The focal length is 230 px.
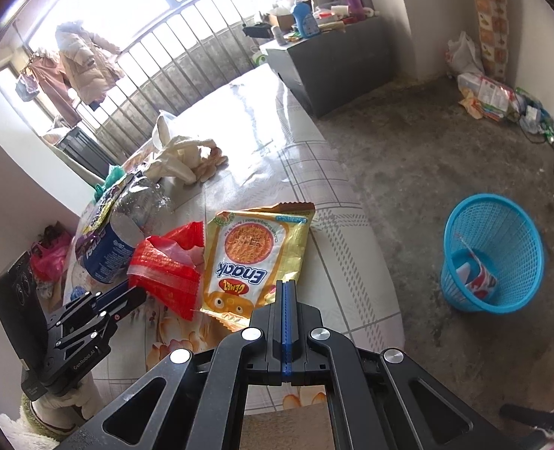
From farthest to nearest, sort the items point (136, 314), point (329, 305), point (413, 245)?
point (413, 245), point (136, 314), point (329, 305)

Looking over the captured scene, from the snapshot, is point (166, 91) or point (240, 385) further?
point (166, 91)

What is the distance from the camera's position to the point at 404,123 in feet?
2.64

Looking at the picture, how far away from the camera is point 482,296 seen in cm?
34.9

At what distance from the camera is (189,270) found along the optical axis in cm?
17.5

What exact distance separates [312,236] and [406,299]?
1.607 ft

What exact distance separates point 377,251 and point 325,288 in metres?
0.06

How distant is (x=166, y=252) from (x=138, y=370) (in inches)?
5.42

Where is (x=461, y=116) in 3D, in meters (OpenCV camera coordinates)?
(0.805, -0.496, 0.694)

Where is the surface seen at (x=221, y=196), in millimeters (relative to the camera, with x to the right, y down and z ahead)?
(-61, -32, 247)

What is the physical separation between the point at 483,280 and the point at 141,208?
1.997 feet

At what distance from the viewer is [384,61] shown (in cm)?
89.6

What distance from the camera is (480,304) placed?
0.26m

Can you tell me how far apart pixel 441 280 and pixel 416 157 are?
0.46 meters

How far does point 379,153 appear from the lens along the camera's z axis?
77.9cm

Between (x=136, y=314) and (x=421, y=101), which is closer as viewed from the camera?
(x=136, y=314)

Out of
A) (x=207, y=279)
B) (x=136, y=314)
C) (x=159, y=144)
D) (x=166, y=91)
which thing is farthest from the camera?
(x=166, y=91)

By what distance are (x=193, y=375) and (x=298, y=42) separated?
1077 mm

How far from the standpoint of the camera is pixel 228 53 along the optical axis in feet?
5.71

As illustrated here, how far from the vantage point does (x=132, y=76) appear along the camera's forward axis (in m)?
1.57

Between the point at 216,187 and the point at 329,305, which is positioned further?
the point at 216,187

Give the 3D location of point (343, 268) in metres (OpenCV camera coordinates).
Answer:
(0.046, 0.030, 0.156)

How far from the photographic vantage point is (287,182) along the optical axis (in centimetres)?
21.5
